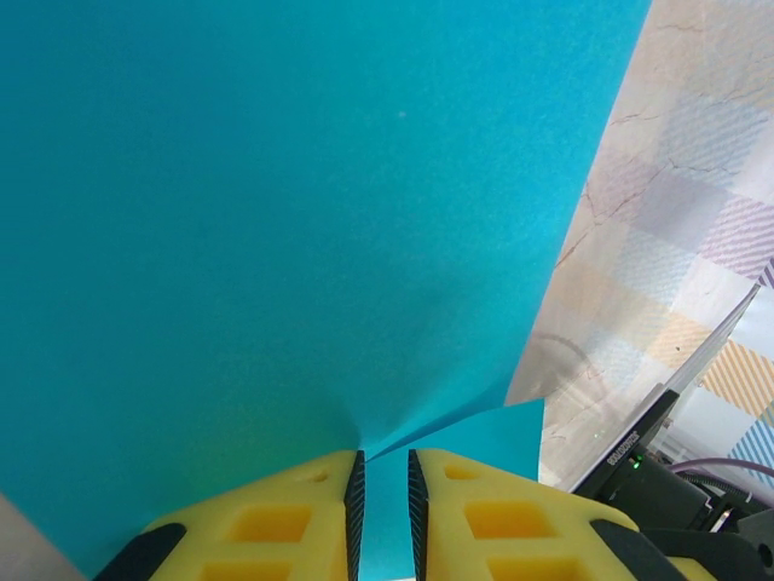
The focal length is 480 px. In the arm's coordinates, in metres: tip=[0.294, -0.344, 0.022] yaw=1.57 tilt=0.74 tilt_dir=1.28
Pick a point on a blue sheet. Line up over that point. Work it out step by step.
Blue sheet: pixel (286, 214)
Spot straight below the gripper: (368, 456)
Error right in the image ≈ -0.012 m
Error up in the image ≈ 0.059 m
Image right, in the arm's axes = (cos(yaw), sin(yaw)) = (cos(1.57), sin(1.57)) = (0.001, 1.000)
Image up, in the arm's axes = (-sin(yaw), cos(yaw)) = (-1.000, 0.001)
Move = error right * image right + error up * image up = -0.012 * (0.001, 1.000) + 0.059 * (-1.000, 0.001) = (-0.059, -0.012) m
Goal = tip + move = (0.294, -0.344) + (-0.059, -0.012) = (0.235, -0.356) m
Length of the move = sqrt((-0.059)^2 + (-0.012)^2) = 0.060 m
Lined up to begin with (within 0.02 m)? 0.060 >= 0.02, so no
